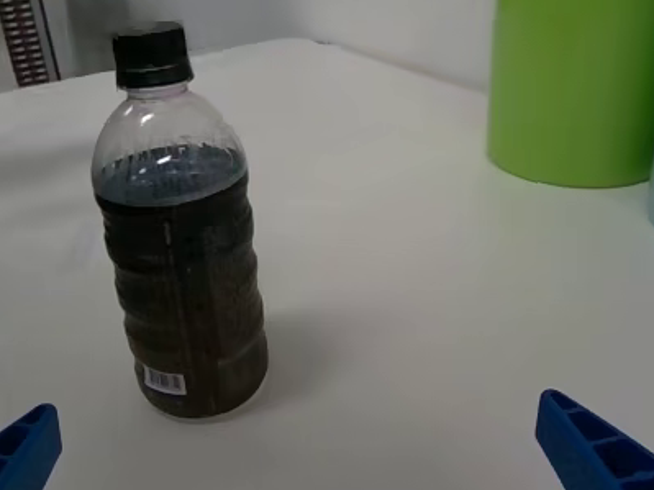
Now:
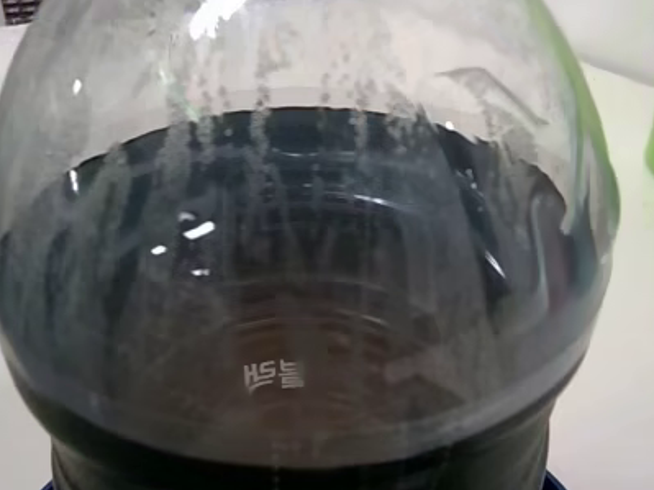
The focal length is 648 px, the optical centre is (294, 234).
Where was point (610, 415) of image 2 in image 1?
[410, 268]
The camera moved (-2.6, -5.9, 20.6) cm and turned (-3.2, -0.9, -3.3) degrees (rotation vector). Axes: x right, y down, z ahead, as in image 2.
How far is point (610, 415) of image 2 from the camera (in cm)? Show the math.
In image 1: (410, 268)
Lens distortion: small
Without the rotation = (410, 268) rotated by (3.2, 0.9, 3.3) degrees = (419, 239)
Shift in x = 419 − 610 = -191 px
Pixels from centre = 419 − 294 = 125 px
Depth = (focal length × move right − pixels from centre × move ahead) / shift = (648 × (-2.6) − 125 × 20.6) / (-191) = (-1684.8 − 2575) / (-191) = -4259.8 / (-191) = 22.3 cm
